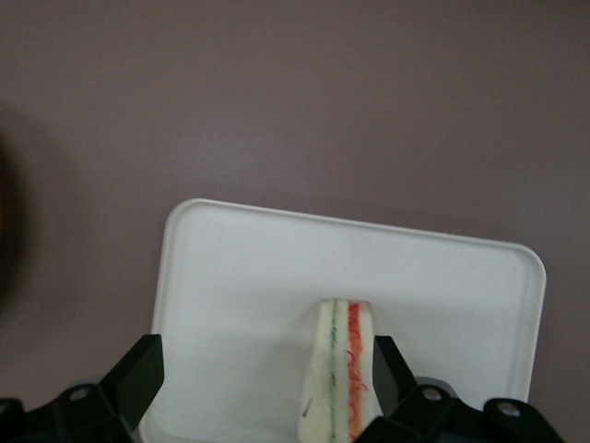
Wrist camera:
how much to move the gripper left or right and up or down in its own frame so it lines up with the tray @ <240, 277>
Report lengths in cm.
left 4.5, down 3.3
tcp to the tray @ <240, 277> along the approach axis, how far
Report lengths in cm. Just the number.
19.9
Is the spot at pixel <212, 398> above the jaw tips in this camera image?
no
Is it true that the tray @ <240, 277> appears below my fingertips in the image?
no
